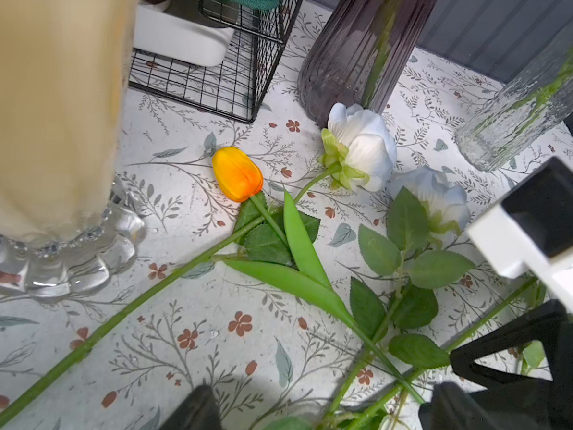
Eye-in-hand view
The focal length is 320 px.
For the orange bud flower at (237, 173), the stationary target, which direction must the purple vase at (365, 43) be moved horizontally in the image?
left
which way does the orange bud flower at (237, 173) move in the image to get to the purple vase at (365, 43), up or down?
up
